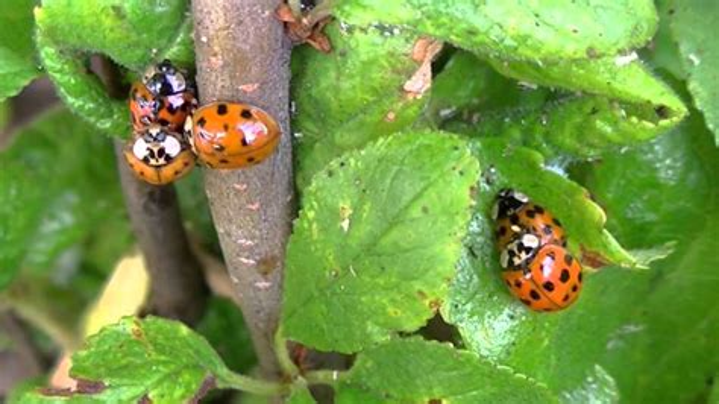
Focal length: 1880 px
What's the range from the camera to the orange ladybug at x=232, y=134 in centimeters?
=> 13.7
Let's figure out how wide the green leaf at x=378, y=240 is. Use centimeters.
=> 1.3
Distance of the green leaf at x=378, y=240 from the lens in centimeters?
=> 14.1
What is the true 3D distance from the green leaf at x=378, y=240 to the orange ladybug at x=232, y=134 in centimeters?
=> 1.4
